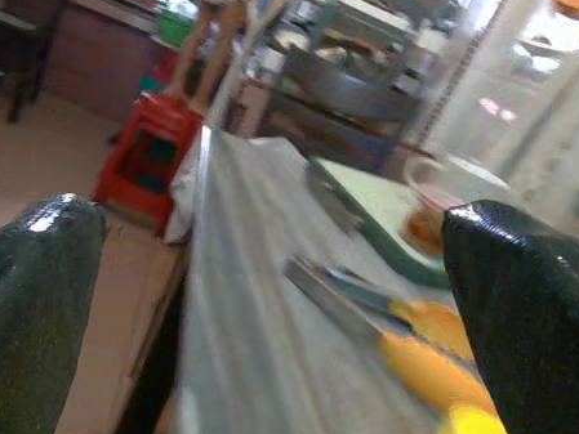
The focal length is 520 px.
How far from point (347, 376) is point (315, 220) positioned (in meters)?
0.269

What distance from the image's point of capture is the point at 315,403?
0.320m

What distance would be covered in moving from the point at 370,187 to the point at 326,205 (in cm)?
13.1

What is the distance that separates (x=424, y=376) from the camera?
1.205 feet

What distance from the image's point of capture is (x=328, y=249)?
0.547 m

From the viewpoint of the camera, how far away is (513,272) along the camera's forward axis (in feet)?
0.269

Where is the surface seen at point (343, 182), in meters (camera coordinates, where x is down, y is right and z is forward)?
(-0.048, 0.074, 0.738)

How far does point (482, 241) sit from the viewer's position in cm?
9.0

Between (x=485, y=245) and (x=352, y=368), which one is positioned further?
(x=352, y=368)

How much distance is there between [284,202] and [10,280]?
0.555 meters

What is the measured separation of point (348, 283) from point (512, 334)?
1.242 feet

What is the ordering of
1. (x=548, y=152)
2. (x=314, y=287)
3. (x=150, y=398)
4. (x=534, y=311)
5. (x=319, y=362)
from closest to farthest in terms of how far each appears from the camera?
(x=534, y=311) → (x=319, y=362) → (x=314, y=287) → (x=150, y=398) → (x=548, y=152)

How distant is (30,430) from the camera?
7.0 centimetres

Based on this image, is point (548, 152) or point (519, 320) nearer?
point (519, 320)

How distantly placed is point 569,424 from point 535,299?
1.6cm

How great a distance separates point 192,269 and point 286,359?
0.103 m

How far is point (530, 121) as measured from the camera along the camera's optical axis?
3.777 ft

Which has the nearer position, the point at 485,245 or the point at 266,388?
the point at 485,245

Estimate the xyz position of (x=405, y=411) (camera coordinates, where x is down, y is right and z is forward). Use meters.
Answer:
(0.126, 0.075, 0.352)

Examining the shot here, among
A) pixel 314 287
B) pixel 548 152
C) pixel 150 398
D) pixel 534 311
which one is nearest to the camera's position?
pixel 534 311

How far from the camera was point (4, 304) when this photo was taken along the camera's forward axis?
6.1cm

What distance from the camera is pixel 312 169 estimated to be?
77.3 cm

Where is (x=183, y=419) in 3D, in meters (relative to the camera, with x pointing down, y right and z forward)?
(0.103, -0.054, 0.265)
